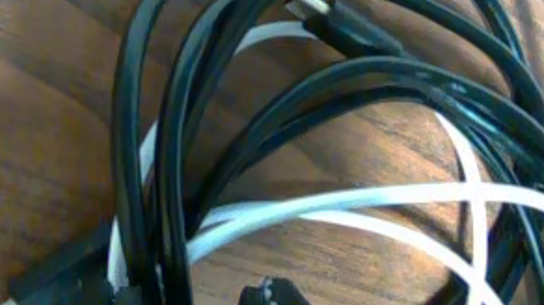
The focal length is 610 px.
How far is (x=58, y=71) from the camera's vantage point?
4.19 inches

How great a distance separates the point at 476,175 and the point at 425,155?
0.045 feet

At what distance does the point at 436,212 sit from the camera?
0.504 ft

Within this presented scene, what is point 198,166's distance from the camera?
121 millimetres

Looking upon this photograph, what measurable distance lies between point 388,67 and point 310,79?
0.060 ft

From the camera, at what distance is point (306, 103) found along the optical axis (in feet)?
0.43

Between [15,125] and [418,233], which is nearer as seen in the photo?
[15,125]

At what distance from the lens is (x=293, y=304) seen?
0.276 ft

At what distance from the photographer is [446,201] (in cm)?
15.5

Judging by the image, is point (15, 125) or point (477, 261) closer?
point (15, 125)

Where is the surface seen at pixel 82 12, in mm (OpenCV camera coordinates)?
(-35, -26, 108)

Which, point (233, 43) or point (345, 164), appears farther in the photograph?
point (345, 164)

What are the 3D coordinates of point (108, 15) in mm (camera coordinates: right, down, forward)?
(-31, -26, 110)

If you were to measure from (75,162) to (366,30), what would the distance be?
0.07 meters

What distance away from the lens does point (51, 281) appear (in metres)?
0.11

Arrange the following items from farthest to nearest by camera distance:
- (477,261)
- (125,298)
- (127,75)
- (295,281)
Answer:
1. (477,261)
2. (295,281)
3. (127,75)
4. (125,298)

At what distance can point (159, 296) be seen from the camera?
4.11 inches

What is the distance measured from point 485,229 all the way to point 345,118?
1.87 inches

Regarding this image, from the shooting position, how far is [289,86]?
0.13 metres

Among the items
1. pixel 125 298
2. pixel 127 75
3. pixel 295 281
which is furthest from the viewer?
pixel 295 281

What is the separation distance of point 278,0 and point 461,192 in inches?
2.43

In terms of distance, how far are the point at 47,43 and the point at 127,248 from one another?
0.130 ft

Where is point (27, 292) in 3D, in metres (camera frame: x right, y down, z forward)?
(-0.044, 0.025, 0.106)
